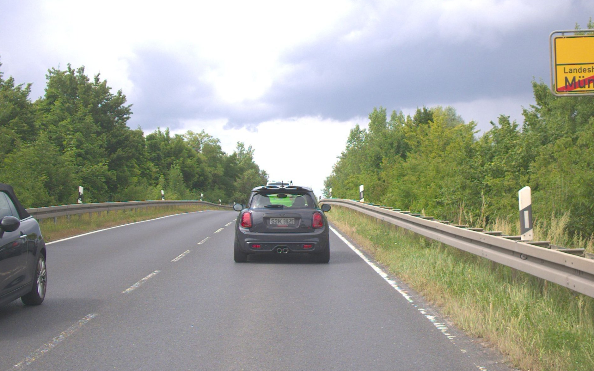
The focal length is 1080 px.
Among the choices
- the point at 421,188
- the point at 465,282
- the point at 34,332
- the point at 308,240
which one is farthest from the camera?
the point at 421,188

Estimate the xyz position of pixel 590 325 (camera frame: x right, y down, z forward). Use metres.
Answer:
(2.53, 1.20, 9.33)

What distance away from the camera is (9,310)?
10.8m

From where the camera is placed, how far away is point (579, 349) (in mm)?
8288

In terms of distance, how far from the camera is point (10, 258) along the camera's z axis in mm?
10833

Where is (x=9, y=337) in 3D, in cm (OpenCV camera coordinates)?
(-266, 140, 1001)

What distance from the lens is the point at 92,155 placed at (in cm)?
5704

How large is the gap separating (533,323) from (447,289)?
3.92m

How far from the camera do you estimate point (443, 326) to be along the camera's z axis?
10.9 meters

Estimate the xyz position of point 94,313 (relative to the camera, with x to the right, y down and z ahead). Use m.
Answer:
(-2.22, 1.39, 11.85)

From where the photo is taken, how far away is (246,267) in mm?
18724

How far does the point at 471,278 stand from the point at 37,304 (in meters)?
5.42

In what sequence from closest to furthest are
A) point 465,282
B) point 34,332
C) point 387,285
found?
point 34,332
point 465,282
point 387,285

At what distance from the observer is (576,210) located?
17.4 meters

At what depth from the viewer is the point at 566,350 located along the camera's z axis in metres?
8.55

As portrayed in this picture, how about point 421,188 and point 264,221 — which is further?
point 421,188

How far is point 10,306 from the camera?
10711 millimetres

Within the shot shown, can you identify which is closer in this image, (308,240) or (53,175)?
(308,240)

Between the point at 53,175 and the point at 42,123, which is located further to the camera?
the point at 42,123

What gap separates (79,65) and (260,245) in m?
45.1

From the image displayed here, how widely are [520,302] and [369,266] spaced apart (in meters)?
7.56

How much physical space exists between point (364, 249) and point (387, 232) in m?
3.46

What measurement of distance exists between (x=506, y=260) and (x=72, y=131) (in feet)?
155
